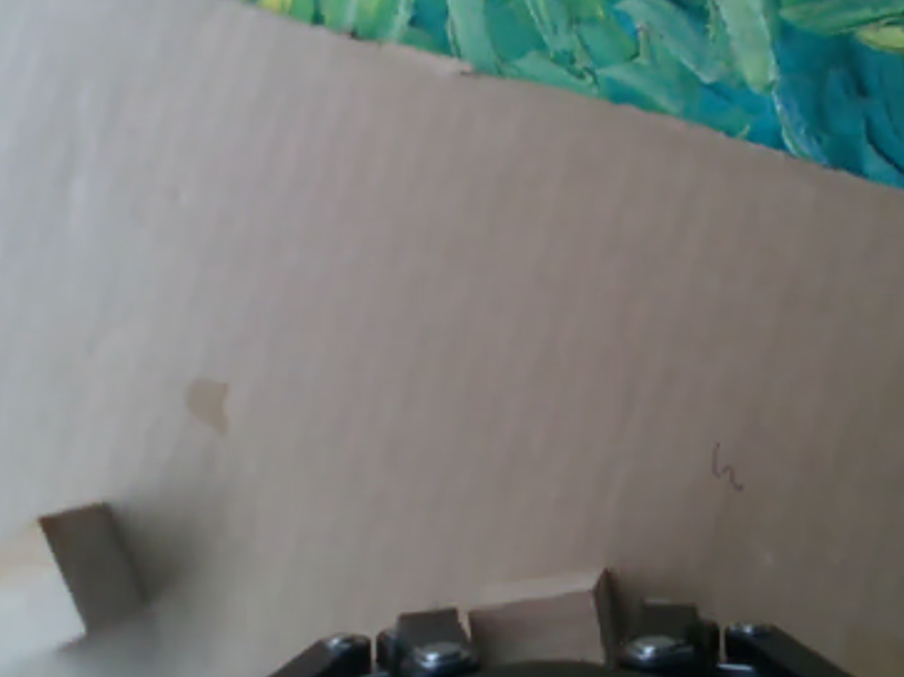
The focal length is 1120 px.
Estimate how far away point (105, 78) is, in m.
0.306
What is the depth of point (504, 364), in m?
0.290
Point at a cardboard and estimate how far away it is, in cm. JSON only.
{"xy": [442, 332], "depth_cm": 29.2}
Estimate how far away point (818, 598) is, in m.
0.279
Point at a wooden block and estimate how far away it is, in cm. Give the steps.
Pixel: (43, 586)
Endpoints: (17, 534), (67, 642)
Apparent span = √((67 − 17)² + (642 − 534)²) = 119 px
True span ≈ 2.8 cm
Distance = focal length × true span / apparent span = 1120 × 2.8 / 119 = 26.4 cm
